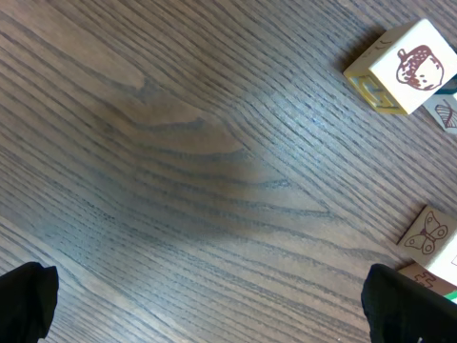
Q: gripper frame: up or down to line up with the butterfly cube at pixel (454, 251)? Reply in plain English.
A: In the gripper's own frame, the vertical direction toward the butterfly cube at pixel (454, 251) is down.
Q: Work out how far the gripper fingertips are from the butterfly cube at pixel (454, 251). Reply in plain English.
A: My estimate: 14.8 centimetres.
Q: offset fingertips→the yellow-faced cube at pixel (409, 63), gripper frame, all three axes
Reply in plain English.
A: Go 9.6 centimetres to the right, 5.6 centimetres up and 7.5 centimetres forward.
